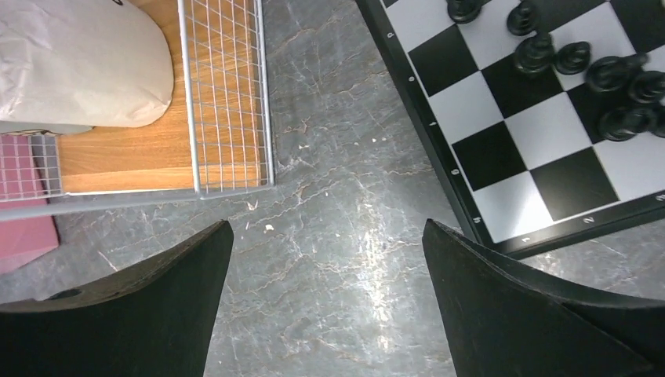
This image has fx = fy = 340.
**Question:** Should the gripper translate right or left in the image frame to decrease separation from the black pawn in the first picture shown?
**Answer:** right

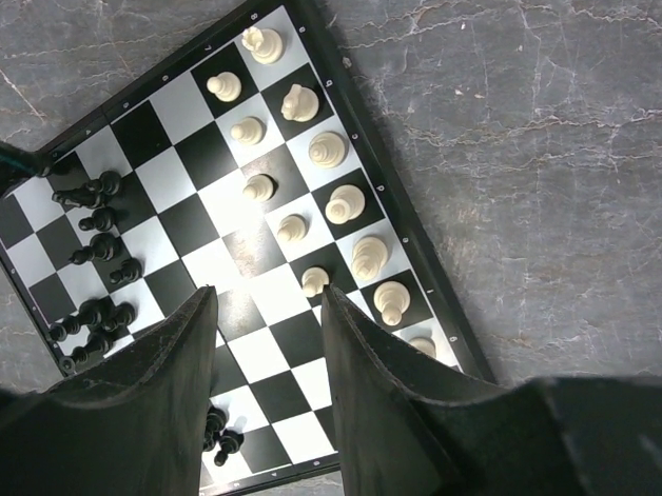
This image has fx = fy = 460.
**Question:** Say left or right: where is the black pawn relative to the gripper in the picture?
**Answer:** left

